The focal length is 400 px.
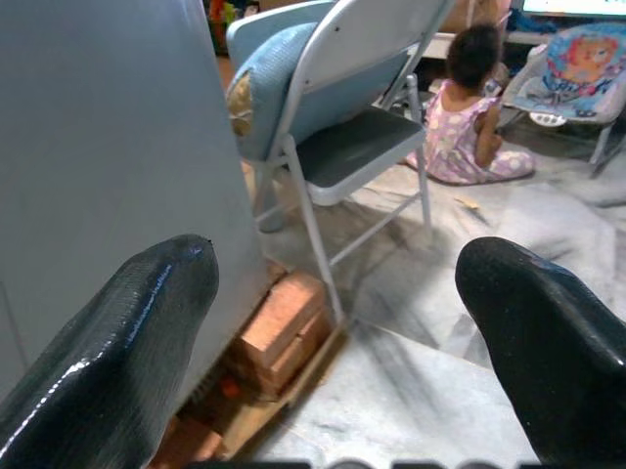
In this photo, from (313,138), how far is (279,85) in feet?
0.892

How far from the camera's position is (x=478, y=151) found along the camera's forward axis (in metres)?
1.341

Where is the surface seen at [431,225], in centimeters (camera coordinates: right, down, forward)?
(34.3, -2.7, 117.2)

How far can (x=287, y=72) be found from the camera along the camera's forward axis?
64.4 centimetres

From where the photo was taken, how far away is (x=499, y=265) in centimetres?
8.9

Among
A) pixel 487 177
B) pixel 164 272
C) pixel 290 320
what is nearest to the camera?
pixel 164 272

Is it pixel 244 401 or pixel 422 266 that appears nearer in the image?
pixel 244 401

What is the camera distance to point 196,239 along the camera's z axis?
93 mm

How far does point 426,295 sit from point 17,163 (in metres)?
0.935

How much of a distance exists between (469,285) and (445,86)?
140.4cm

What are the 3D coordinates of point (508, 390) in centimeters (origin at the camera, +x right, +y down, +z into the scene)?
(4.0, 3.2, 8.2)

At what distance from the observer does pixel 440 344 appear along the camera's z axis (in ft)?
3.119

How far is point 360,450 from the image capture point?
2.579ft

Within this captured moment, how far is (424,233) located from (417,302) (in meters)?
0.287

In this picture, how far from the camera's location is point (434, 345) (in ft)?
3.115

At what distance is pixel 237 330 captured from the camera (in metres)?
0.757

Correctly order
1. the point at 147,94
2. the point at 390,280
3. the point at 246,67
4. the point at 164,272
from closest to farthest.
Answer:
1. the point at 164,272
2. the point at 147,94
3. the point at 246,67
4. the point at 390,280

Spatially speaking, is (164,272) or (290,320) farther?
(290,320)

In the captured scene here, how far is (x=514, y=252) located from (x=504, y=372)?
1.03 inches

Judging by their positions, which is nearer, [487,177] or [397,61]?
[397,61]

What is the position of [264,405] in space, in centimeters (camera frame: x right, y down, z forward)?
(-10.8, 36.9, 85.5)

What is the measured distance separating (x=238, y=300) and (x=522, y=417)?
2.298 ft

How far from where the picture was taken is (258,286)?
2.630ft
